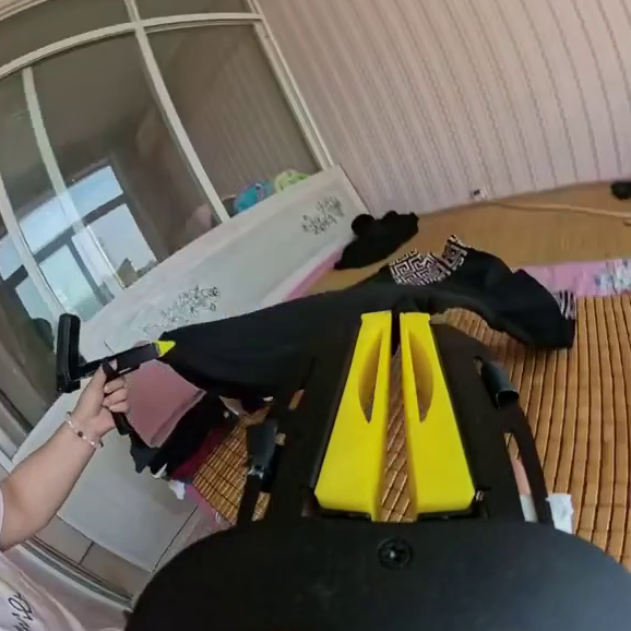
Can you see whether the surface at (151,420) or the surface at (513,68) is farther from the camera?
The surface at (513,68)

How much farther off is the surface at (374,154) than the surface at (597,203) (cm)? A rough figure will do.
Approximately 99 cm

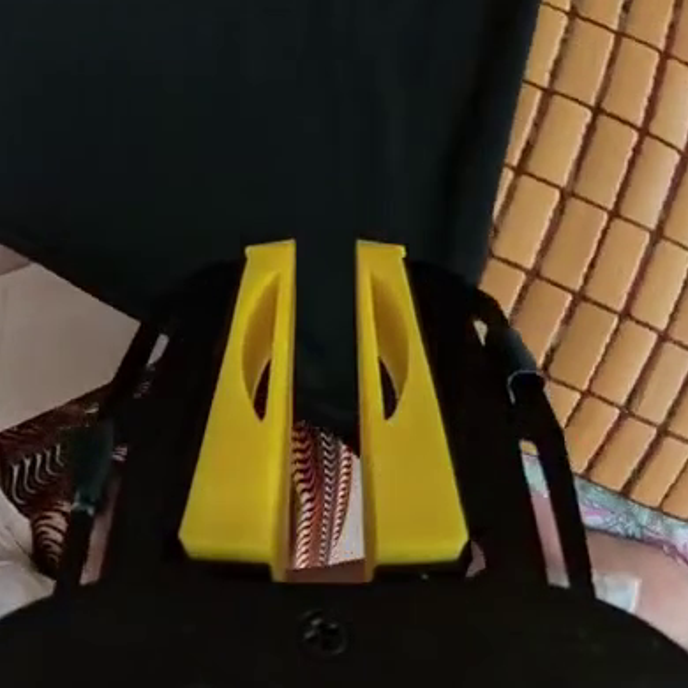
Can you see whether the surface at (523,173) or the surface at (655,605) is farther from the camera?
The surface at (655,605)

How much farther off is the surface at (159,66) than the surface at (392,482) (cm)? A rough figure will do.
Approximately 15 cm

